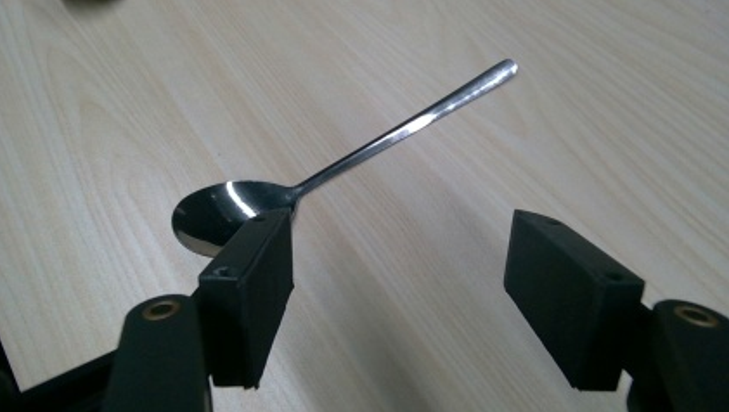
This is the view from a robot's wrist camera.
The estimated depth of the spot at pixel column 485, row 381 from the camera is 15 centimeters.
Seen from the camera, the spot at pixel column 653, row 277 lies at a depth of 16 centimeters.
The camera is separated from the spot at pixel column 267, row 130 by 18 centimeters.
